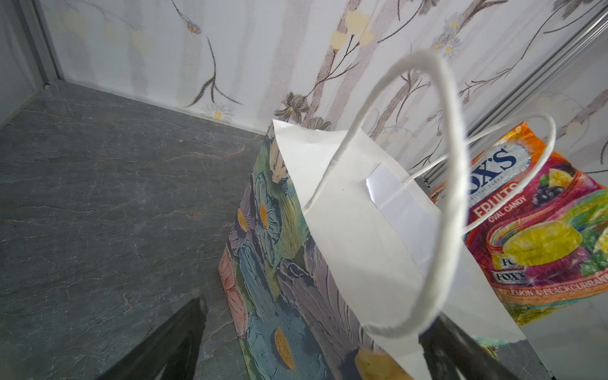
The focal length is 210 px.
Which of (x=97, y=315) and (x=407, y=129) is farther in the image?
(x=407, y=129)

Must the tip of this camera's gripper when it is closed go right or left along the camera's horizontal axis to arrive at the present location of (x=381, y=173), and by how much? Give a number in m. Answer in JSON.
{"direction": "right", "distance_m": 0.078}

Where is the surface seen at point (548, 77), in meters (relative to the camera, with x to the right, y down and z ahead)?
(0.740, -0.321, 0.658)

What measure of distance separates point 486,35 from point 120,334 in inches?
37.58

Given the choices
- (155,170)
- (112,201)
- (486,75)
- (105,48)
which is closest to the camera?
(112,201)

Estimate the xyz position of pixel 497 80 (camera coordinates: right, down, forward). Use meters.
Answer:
(0.609, -0.329, 0.693)

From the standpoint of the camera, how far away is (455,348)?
0.225 ft

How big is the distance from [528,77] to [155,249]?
1116 mm

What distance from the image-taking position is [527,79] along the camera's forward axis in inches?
27.72

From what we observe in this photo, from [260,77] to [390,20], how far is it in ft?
1.110

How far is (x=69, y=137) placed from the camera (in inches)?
14.15

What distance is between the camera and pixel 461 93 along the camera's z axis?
69.8 cm

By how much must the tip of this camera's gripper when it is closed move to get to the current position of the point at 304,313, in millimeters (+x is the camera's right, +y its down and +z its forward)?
(-4, 25, 41)

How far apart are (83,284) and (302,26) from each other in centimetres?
56.4

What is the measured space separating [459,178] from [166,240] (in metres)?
0.383

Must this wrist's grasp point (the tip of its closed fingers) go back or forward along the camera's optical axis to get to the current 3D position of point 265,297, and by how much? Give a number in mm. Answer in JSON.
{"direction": "forward", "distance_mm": 95}

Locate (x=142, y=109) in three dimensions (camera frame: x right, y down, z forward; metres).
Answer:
(-0.370, -0.160, 0.463)

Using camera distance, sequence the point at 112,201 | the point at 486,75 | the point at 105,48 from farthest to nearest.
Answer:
1. the point at 486,75
2. the point at 105,48
3. the point at 112,201

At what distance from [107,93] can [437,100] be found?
886mm

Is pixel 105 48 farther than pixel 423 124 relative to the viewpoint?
No

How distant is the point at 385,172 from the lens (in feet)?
0.766

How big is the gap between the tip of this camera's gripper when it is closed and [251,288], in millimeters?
150

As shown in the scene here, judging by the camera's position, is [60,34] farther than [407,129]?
No

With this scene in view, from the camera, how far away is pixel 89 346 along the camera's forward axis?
231 mm

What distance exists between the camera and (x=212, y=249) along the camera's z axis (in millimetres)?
349

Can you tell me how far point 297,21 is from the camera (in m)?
0.469

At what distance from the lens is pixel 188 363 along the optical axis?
83 mm
